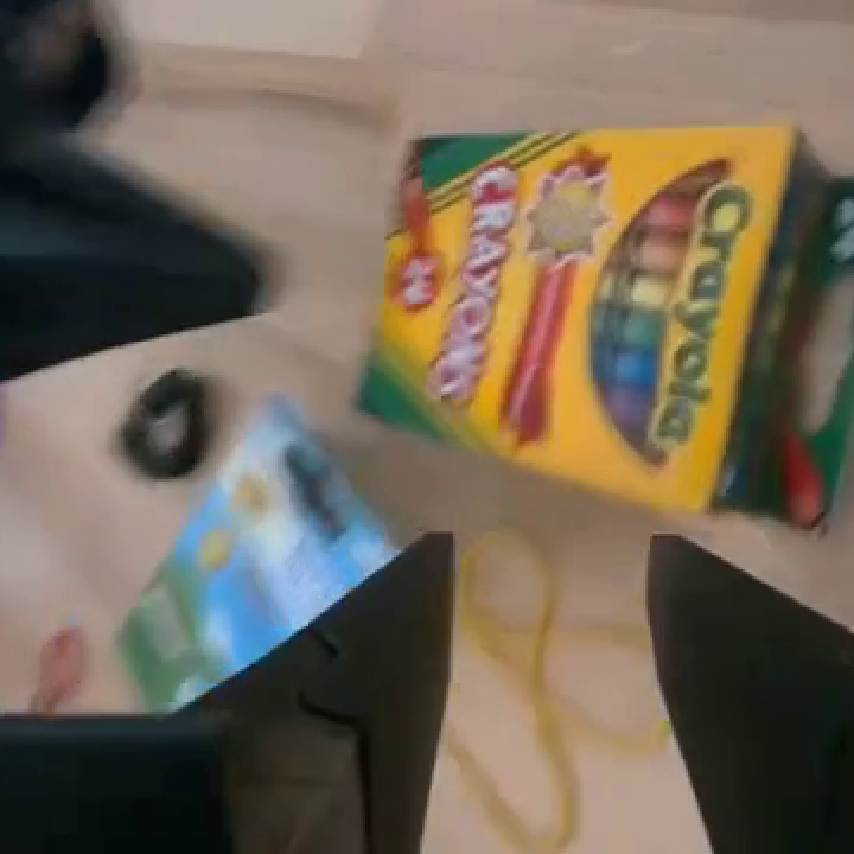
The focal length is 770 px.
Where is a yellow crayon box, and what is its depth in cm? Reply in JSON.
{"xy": [596, 245], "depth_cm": 15.8}
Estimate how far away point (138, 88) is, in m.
0.34
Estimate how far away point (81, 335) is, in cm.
16.9
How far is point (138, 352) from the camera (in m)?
0.32
